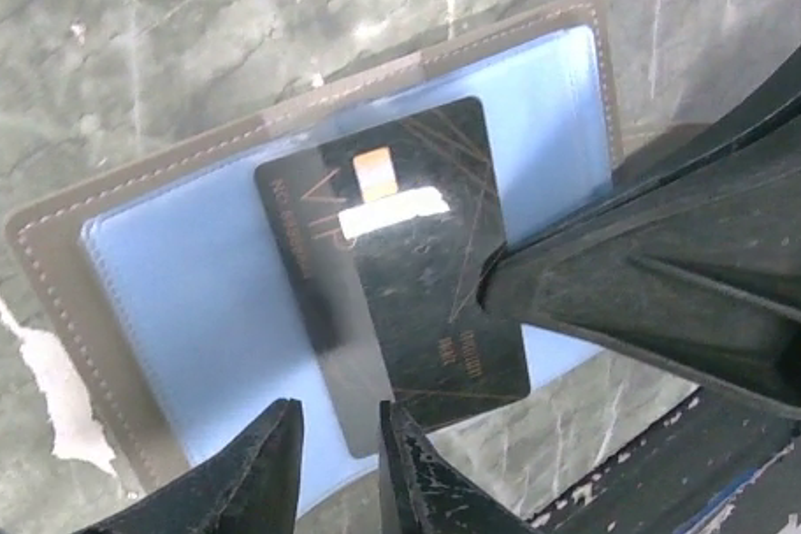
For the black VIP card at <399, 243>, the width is 2.0 inches.
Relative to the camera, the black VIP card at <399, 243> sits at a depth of 6.4 inches.
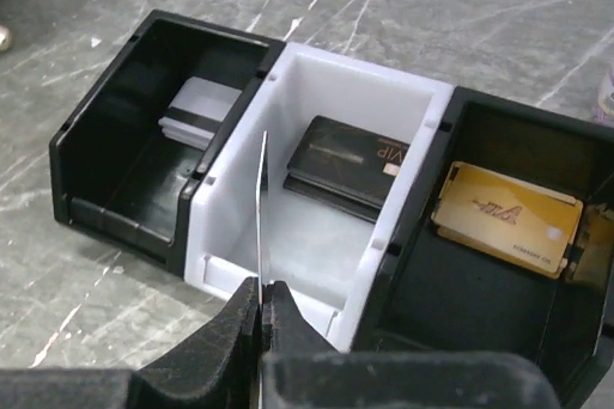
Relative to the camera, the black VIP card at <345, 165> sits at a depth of 14.2 inches.
